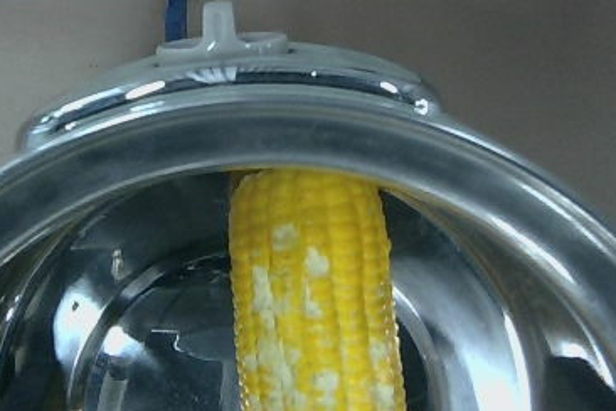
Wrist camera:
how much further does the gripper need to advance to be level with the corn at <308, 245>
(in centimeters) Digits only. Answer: 5.6
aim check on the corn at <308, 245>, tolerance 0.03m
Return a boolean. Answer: True
